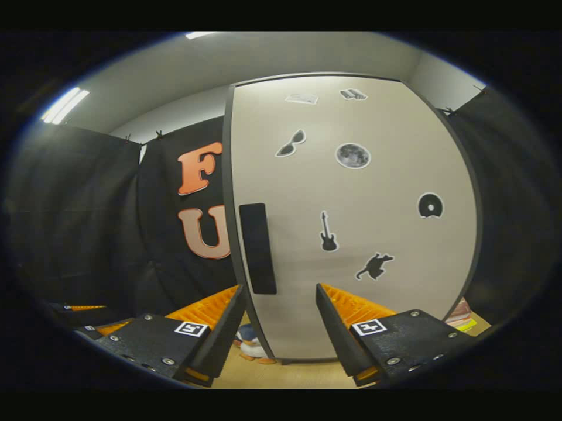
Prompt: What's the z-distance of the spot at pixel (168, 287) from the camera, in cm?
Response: 57.8

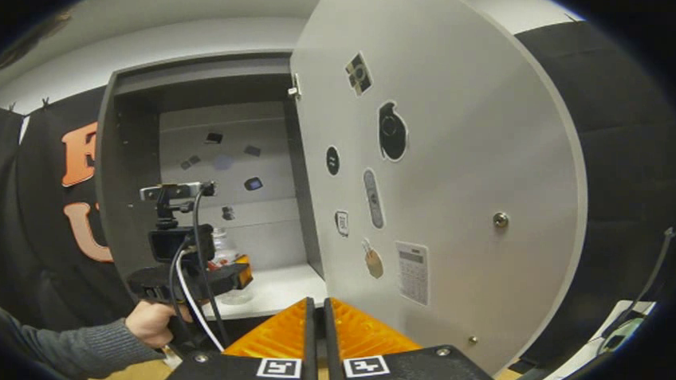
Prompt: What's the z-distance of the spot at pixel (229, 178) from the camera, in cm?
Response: 67.5

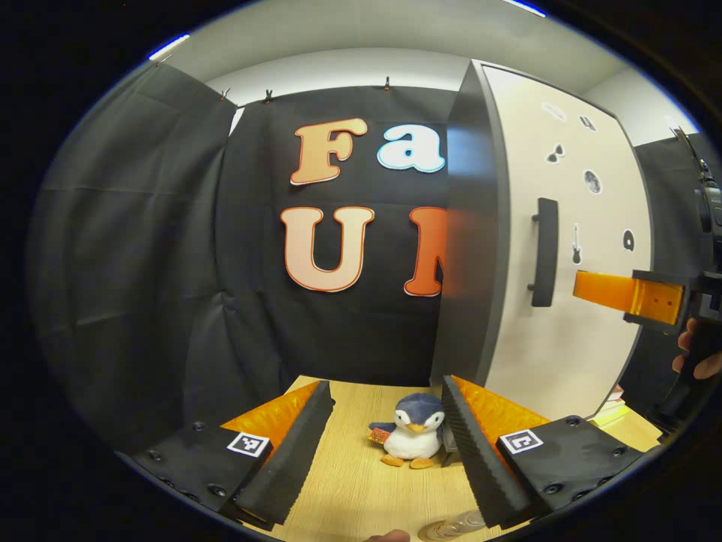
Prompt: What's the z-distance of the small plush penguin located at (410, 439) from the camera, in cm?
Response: 38.4

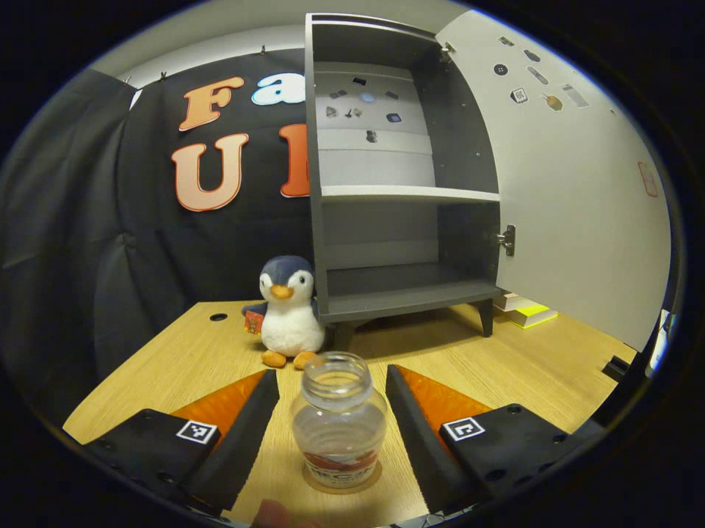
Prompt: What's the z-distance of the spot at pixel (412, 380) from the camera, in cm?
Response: 12.3

